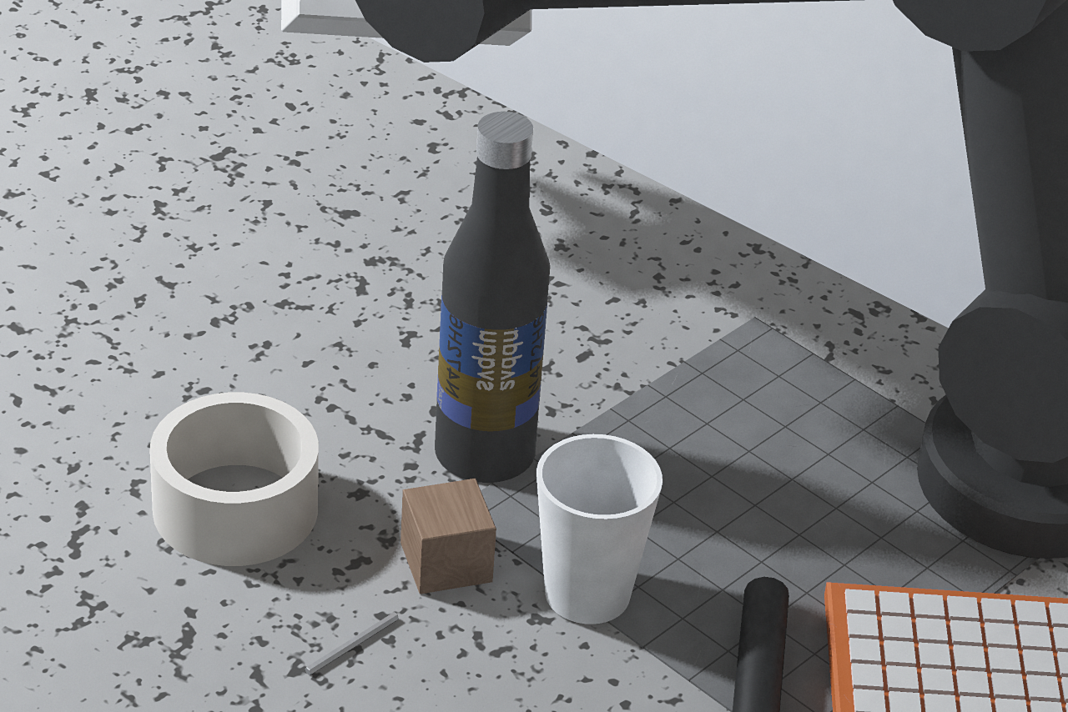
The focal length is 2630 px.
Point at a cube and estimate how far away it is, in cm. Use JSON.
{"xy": [447, 535], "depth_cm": 144.0}
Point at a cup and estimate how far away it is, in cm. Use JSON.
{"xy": [590, 543], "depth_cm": 140.2}
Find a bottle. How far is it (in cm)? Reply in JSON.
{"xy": [493, 315], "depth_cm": 145.7}
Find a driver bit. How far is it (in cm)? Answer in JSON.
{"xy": [351, 644], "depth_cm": 142.5}
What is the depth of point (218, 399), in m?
1.508
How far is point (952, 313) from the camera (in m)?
1.983
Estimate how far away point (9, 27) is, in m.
1.884
